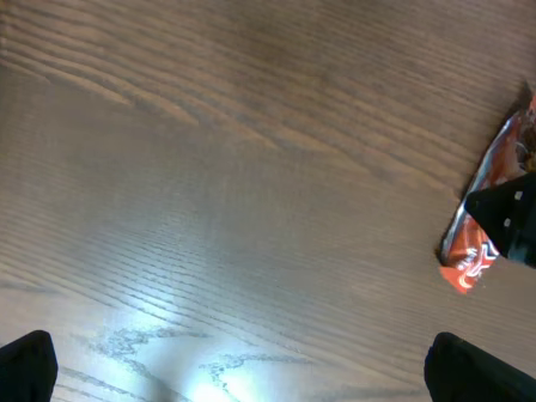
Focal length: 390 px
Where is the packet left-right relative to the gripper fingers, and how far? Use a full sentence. To line the gripper up with the packet, it needs to move 254 mm right.
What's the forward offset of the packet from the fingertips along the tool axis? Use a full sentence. The approach-axis offset between the TCP and the packet is 274 mm.
